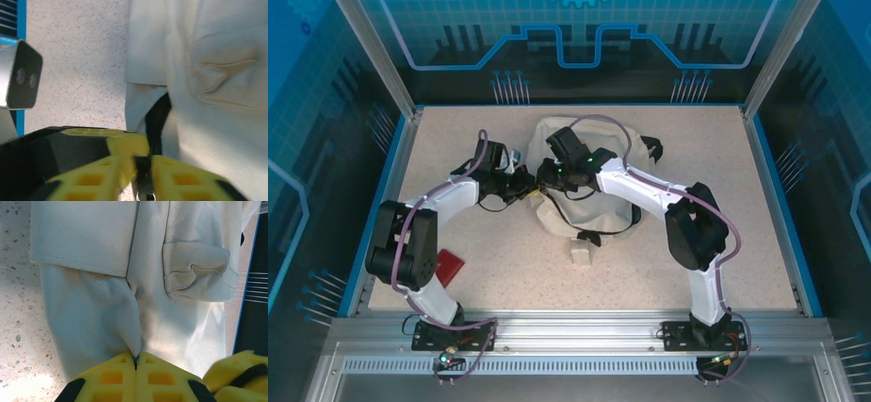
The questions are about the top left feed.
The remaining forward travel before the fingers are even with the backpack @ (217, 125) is 8 cm.
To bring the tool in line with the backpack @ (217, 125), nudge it right.
